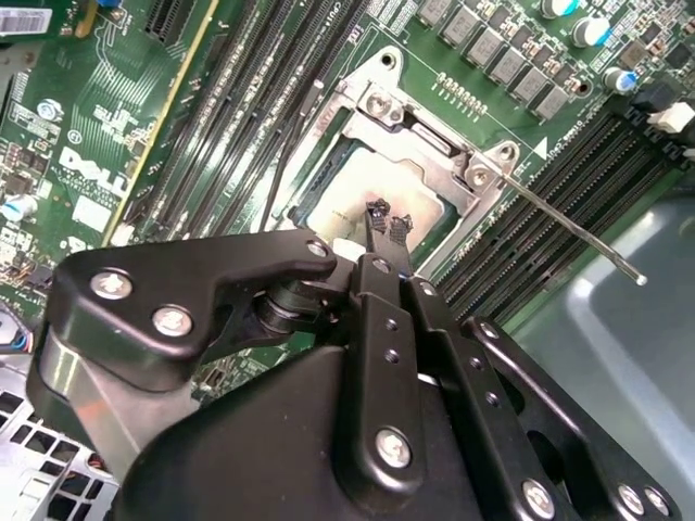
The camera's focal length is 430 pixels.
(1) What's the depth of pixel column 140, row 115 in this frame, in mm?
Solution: 157
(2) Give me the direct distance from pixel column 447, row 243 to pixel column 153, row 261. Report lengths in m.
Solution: 0.125
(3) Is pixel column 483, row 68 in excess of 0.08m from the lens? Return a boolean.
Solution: true
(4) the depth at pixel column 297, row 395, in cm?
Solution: 7.4
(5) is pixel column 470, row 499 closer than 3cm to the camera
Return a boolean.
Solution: false
